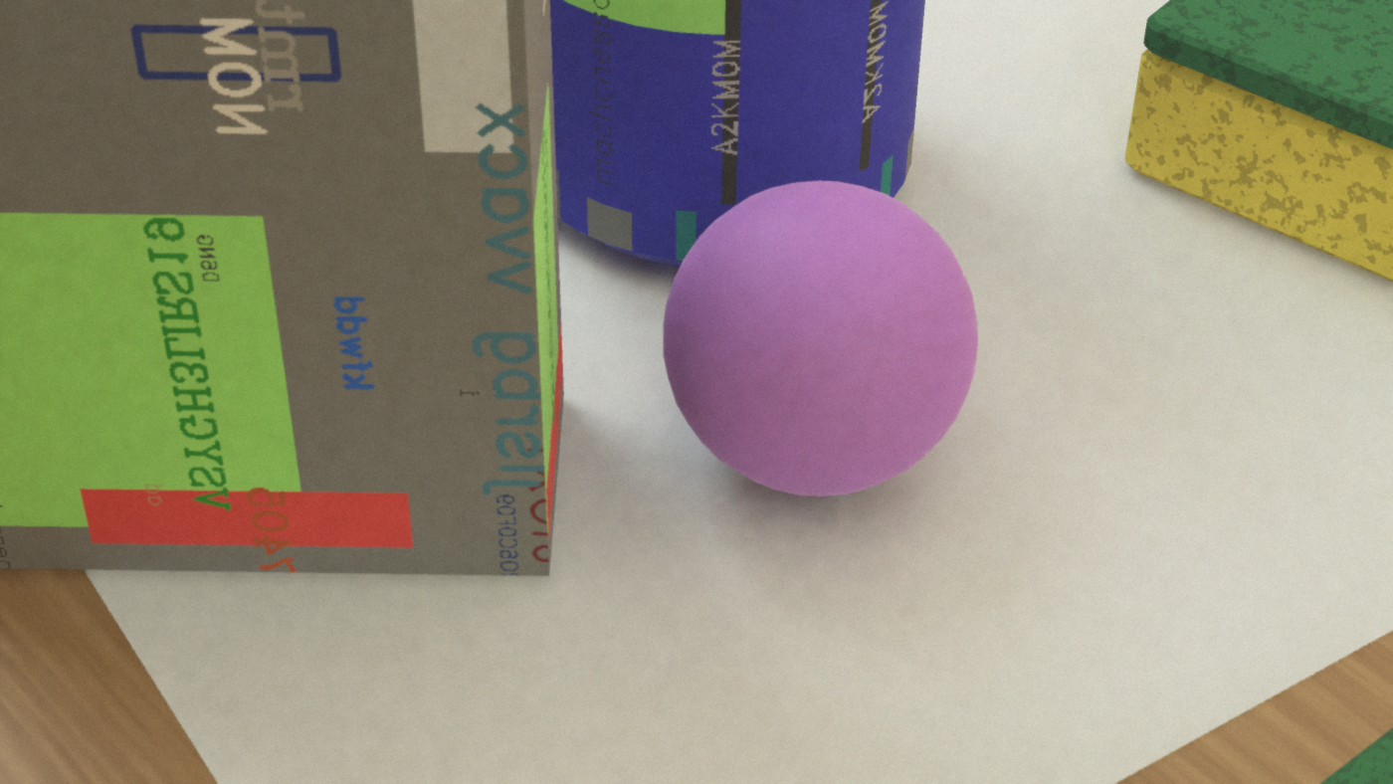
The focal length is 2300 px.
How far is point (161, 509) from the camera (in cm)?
31.8
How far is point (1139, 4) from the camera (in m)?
0.446
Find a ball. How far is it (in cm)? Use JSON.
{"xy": [820, 338], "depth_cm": 31.0}
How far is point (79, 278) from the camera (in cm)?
29.2
